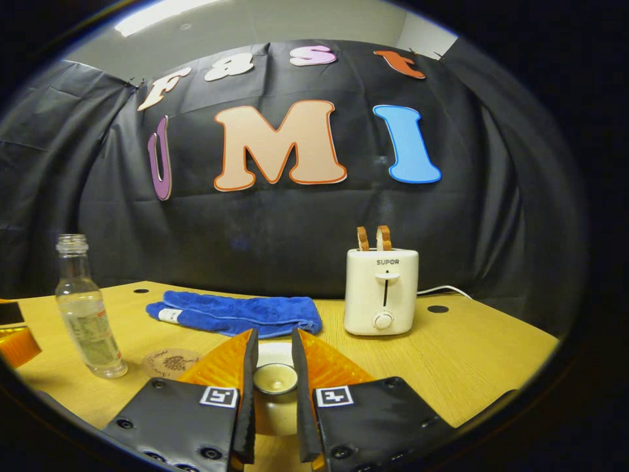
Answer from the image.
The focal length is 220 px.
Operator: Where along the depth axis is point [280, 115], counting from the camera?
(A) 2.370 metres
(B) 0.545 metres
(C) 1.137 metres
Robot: (B)
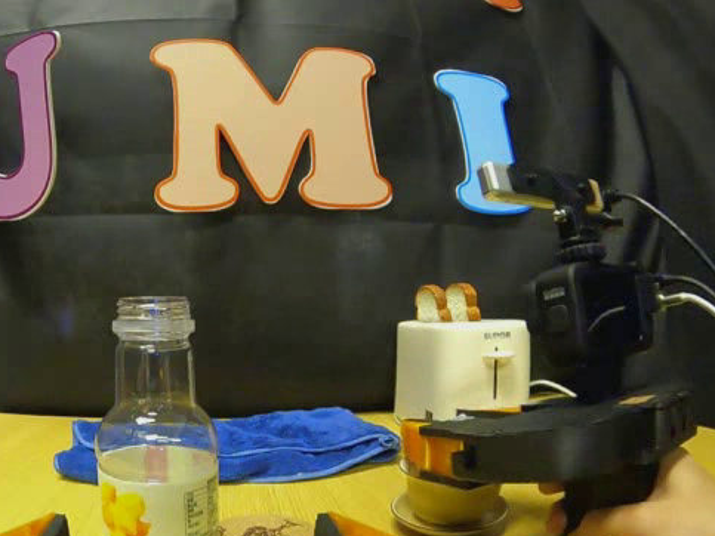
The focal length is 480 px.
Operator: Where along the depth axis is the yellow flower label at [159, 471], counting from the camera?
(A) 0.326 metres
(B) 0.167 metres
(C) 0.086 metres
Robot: (B)
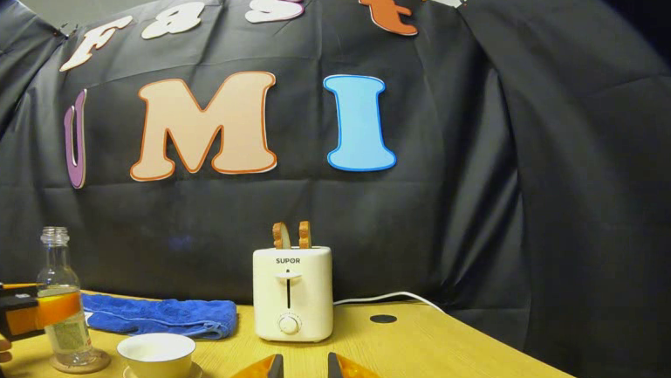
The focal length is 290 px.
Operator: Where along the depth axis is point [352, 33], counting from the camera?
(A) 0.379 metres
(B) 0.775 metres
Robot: (B)
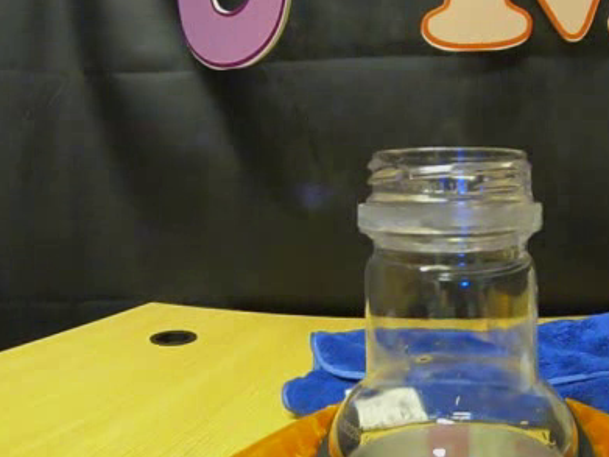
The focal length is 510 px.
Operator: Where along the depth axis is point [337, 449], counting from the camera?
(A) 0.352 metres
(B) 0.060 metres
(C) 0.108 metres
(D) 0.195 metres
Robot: (C)
